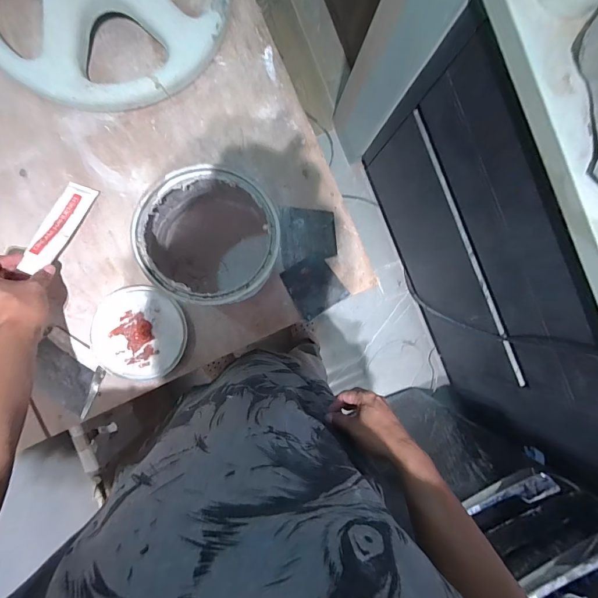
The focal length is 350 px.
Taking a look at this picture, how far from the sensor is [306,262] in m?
0.61

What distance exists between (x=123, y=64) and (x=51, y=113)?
14.2 centimetres

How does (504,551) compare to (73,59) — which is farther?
(504,551)

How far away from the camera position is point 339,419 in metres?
0.53

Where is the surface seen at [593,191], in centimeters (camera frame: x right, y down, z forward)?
(47.1, -17.2, 55.3)

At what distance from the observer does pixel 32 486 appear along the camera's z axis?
65.3cm

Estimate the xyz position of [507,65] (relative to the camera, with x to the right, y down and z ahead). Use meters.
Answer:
(0.355, -0.398, 0.589)

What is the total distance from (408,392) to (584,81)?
41.58 inches

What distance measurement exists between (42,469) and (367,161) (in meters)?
1.28

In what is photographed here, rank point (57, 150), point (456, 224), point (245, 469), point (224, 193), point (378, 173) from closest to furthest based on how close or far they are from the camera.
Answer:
point (245, 469) → point (224, 193) → point (57, 150) → point (456, 224) → point (378, 173)

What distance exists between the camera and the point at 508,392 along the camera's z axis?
1.00 m

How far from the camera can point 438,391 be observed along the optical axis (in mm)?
1361

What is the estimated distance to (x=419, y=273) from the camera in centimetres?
126.9

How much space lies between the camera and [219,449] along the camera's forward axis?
1.102 feet

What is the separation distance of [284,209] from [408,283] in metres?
0.90

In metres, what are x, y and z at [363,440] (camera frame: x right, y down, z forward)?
(0.090, 0.197, 0.482)

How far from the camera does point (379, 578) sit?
22.6 centimetres

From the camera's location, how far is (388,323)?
1396 mm

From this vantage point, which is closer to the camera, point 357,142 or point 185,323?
point 185,323

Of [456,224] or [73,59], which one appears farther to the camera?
[456,224]

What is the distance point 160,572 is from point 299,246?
473 mm

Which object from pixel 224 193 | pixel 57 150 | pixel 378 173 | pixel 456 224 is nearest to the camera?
pixel 224 193

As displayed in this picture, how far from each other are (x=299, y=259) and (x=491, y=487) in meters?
0.60
